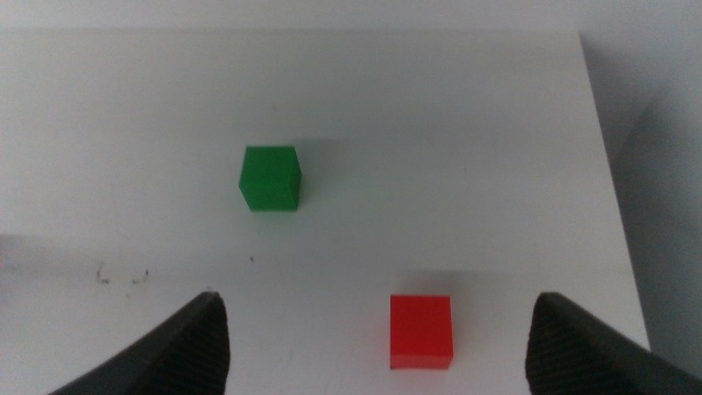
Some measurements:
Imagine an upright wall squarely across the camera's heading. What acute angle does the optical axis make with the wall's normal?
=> Approximately 60°.
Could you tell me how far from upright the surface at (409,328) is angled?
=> Approximately 89°.
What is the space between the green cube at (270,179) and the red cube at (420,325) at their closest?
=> Approximately 138 millimeters.
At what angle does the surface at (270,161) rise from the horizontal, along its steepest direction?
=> Approximately 1°.
